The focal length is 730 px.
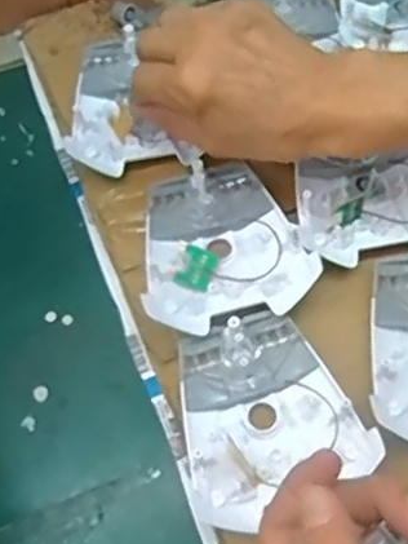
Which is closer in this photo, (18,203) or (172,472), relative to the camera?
(172,472)

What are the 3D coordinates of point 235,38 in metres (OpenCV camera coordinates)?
(0.017, -0.127, 0.389)

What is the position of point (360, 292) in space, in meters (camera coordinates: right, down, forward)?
(0.094, 0.012, 0.437)

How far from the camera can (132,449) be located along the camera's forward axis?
0.422 meters

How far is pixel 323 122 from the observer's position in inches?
15.25

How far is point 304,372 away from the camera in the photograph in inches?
16.31

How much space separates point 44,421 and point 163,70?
21.4 centimetres

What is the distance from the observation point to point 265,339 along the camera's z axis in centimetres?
42.6

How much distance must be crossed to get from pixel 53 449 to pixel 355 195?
23.7 centimetres

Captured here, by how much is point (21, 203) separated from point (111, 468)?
0.188 meters

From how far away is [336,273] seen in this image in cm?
43.7

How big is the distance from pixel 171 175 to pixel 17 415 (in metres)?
0.176

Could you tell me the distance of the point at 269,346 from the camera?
1.390ft

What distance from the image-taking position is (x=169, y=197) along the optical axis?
466 mm

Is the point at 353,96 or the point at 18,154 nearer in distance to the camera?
the point at 353,96

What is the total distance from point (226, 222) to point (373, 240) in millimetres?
91

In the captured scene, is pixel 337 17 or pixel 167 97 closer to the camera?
pixel 167 97

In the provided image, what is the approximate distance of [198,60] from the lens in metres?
0.382

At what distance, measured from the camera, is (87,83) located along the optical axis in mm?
498

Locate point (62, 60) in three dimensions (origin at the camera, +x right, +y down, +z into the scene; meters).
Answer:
(-0.103, -0.155, 0.528)

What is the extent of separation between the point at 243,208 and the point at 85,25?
201 mm
